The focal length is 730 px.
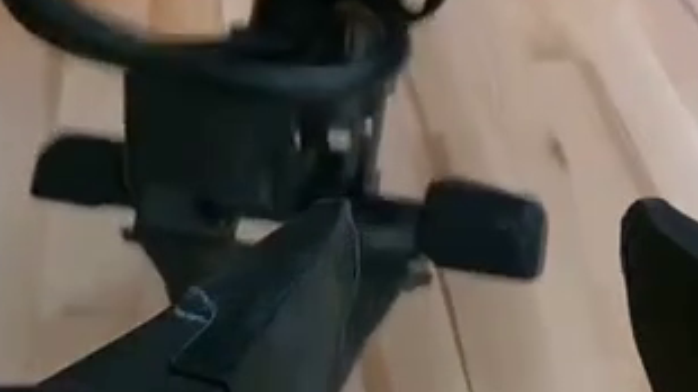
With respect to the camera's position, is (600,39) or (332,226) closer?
(332,226)

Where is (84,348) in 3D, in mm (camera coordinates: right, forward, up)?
(-108, 324, -61)

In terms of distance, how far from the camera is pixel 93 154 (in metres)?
0.27

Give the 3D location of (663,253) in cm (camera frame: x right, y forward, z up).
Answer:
(3.9, 8.9, -0.7)

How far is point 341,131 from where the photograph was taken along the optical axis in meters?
0.22

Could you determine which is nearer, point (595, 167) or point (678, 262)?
point (678, 262)

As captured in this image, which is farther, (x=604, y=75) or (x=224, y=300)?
(x=604, y=75)

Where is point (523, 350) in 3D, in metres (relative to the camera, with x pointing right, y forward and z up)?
(0.078, 0.329, -0.068)

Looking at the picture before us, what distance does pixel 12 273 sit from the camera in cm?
34.1

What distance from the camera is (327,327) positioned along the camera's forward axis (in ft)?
0.30

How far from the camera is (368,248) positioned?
0.24 m

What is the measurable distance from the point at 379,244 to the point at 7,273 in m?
0.19

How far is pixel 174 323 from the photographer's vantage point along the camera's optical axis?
7.1 centimetres

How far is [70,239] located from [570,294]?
0.23 m

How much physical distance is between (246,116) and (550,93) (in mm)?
267

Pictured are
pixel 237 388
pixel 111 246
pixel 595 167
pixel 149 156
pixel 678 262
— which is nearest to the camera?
pixel 237 388

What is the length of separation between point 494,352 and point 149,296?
0.501 ft

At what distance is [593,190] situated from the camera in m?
0.38

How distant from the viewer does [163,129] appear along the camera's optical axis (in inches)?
8.16

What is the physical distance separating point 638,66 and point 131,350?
0.43 m

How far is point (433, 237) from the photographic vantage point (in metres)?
0.23

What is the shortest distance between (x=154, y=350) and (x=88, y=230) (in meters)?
0.31

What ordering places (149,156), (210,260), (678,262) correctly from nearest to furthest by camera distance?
(678,262) → (149,156) → (210,260)
